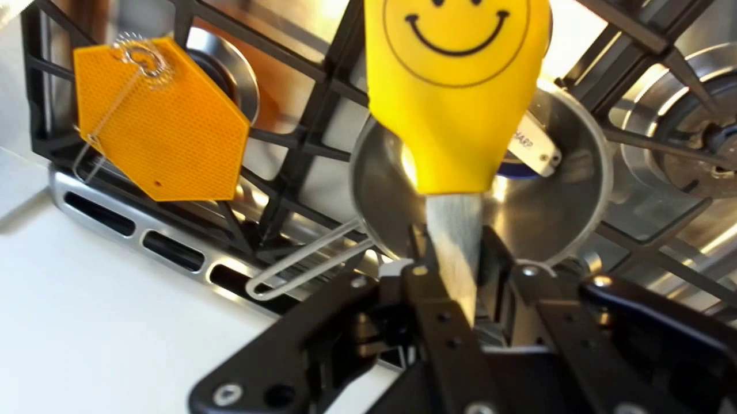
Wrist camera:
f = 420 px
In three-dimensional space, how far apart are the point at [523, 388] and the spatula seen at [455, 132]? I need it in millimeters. about 85 millimeters
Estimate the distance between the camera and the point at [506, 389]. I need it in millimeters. about 85 millimeters
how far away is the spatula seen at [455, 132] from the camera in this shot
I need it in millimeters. about 143 millimeters
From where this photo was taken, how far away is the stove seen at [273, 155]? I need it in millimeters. about 441 millimeters
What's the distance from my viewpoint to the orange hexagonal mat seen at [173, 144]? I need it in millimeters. about 421 millimeters
